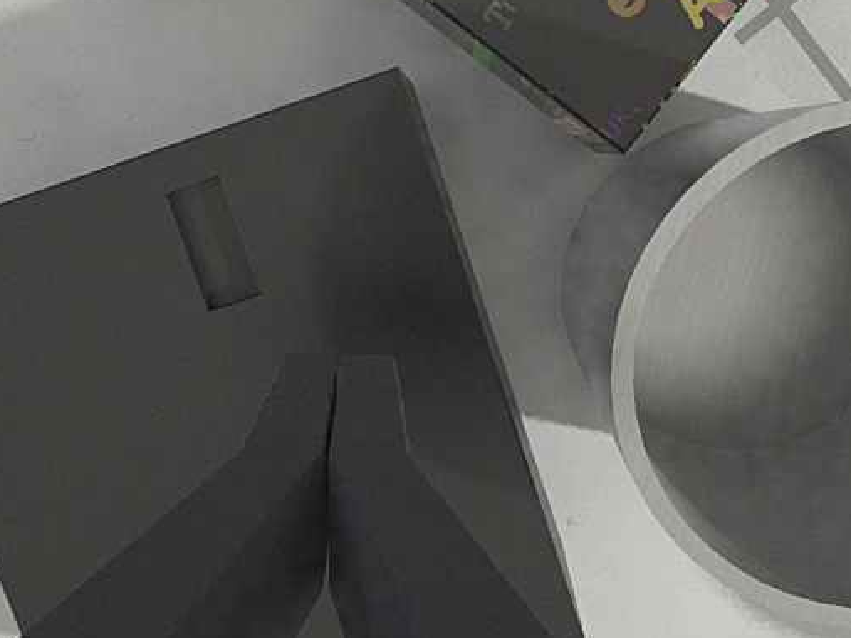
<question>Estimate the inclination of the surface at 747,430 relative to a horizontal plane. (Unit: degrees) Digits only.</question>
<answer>0</answer>
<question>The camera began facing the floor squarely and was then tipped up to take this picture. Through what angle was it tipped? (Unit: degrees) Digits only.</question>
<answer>11</answer>
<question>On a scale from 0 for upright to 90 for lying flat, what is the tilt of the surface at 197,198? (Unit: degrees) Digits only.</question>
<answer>90</answer>
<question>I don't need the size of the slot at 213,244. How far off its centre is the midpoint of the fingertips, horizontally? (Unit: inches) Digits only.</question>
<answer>1.3</answer>
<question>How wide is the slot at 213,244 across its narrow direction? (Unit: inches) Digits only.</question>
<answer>0.4</answer>
